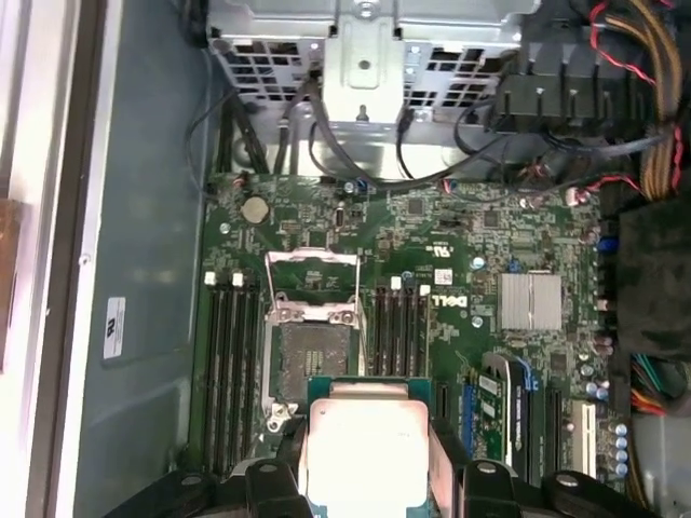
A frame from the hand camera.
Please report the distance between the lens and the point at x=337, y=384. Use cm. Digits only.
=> 15.7
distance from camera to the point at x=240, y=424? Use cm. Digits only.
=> 31.5
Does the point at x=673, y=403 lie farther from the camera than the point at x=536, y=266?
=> No.
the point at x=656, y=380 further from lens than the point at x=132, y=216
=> Yes.
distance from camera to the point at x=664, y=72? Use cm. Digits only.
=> 23.8
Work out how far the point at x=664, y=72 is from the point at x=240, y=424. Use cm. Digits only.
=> 35.1
